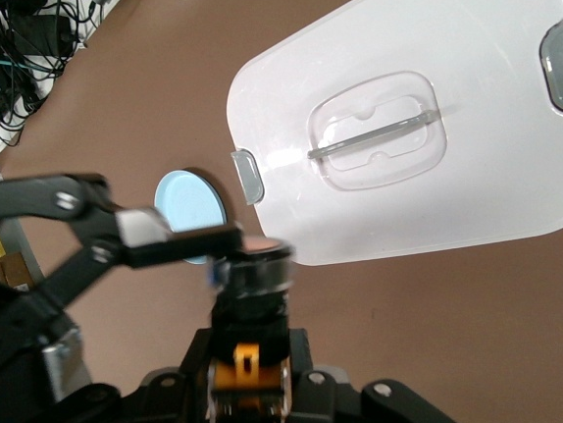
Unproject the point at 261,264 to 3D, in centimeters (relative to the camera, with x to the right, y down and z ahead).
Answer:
(-0.7, 1.8, 13.0)

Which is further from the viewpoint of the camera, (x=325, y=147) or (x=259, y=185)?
(x=259, y=185)

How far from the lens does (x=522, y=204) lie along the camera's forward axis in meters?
0.306

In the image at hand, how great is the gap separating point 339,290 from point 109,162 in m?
0.582

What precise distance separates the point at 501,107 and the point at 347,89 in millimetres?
130

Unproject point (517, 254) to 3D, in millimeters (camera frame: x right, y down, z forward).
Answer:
(282, 52, 455)

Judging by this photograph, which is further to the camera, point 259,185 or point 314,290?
point 314,290

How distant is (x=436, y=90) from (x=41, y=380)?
1.073 ft

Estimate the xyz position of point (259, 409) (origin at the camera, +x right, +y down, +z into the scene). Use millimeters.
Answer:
(-8, 68, 129)

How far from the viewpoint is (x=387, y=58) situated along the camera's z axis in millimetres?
330

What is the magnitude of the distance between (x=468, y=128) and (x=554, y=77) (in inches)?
2.53

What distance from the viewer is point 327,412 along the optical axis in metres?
0.096

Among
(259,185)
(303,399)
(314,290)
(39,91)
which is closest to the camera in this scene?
(303,399)

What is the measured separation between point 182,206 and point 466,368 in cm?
54.0

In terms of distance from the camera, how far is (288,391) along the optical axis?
0.429ft

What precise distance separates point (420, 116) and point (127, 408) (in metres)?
0.304

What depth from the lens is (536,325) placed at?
46.3 cm

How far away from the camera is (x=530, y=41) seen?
276 mm

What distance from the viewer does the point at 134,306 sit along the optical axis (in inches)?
36.84

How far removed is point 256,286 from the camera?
0.130 metres

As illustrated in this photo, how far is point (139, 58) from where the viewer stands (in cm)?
70.6

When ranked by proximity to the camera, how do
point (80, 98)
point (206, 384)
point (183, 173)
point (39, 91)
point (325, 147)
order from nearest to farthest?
point (206, 384)
point (325, 147)
point (183, 173)
point (80, 98)
point (39, 91)

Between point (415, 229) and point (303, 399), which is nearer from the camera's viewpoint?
point (303, 399)
